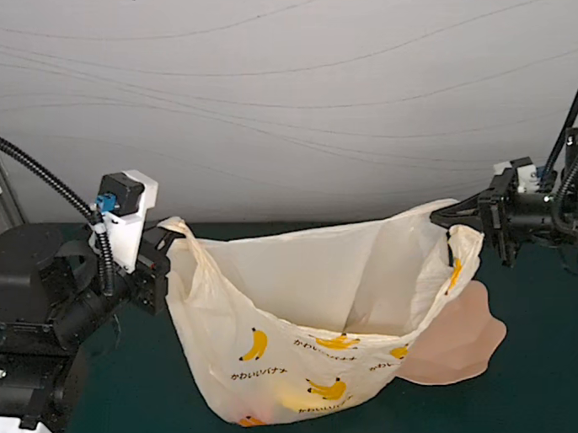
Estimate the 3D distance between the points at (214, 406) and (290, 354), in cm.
13.1
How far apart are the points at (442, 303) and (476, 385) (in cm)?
26.7
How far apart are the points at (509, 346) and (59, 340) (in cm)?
71.8
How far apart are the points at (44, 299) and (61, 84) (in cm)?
66.0
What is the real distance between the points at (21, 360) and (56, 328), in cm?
3.8
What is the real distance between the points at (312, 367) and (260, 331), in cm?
8.8
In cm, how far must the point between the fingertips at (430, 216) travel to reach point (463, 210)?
4.1
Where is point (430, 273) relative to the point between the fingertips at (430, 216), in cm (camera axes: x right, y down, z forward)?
0.3, 7.0, 1.4
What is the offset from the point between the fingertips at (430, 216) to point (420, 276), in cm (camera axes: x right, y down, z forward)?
-0.9, 7.5, 1.5
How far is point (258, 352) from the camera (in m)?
0.802
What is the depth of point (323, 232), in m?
0.737
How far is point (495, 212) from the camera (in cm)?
68.2
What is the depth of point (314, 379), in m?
0.848
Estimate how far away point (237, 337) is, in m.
0.774
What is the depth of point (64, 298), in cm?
53.1
